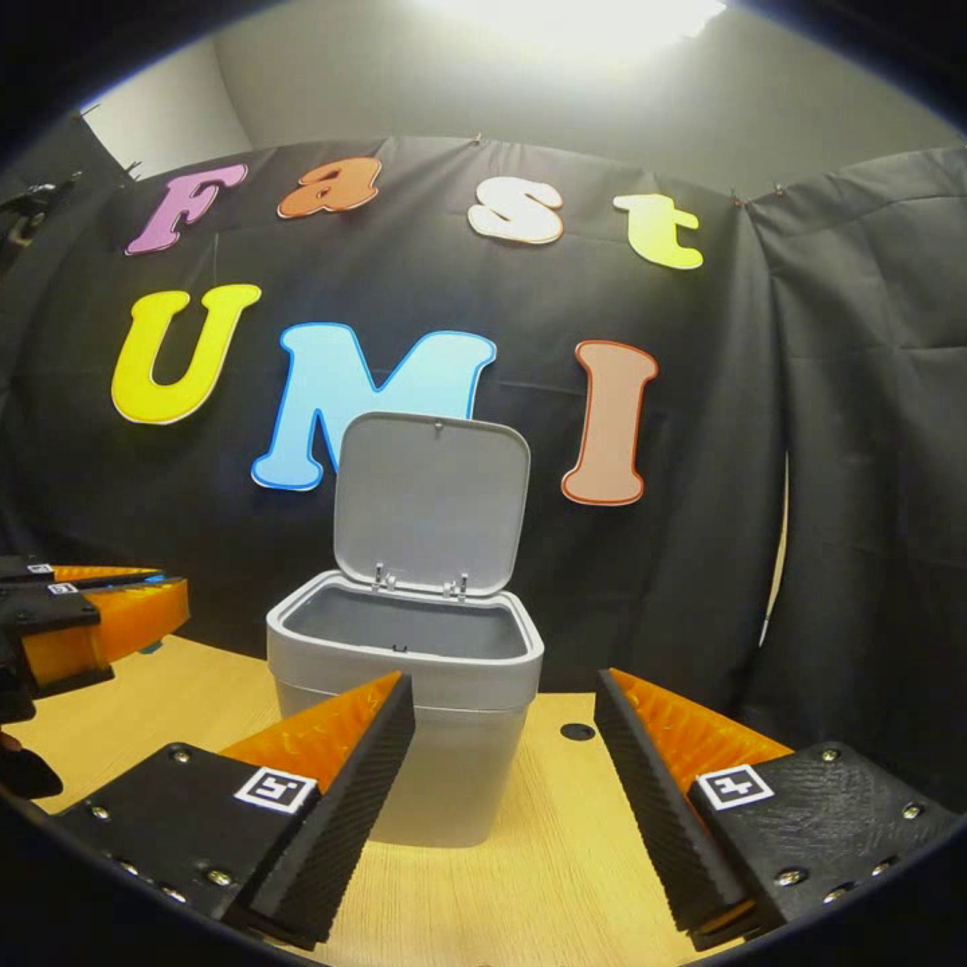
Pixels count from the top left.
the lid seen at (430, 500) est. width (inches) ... 7.9
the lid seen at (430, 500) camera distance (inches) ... 17.2
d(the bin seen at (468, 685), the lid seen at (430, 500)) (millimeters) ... 237
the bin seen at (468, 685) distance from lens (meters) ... 0.248
